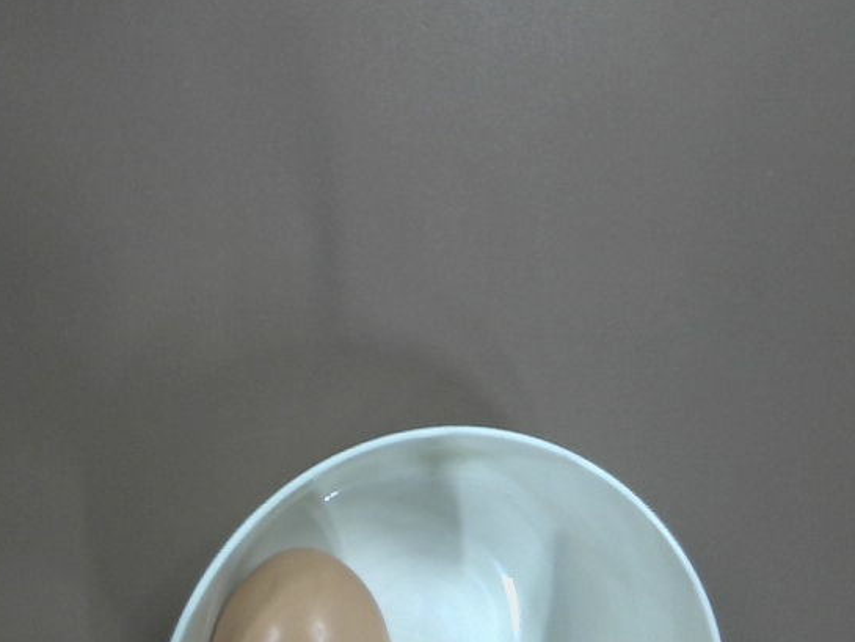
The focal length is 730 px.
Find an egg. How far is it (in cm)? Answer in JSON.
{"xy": [298, 614], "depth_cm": 15.6}
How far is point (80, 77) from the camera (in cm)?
18.8
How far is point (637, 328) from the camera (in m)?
0.210
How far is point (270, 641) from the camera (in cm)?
15.3
